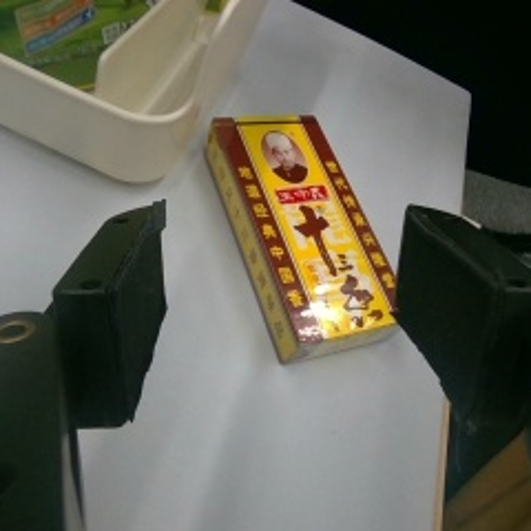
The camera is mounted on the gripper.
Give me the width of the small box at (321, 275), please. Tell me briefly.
Looks like 6.0 cm.
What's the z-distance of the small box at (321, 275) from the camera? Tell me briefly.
I'd say 20.5 cm.
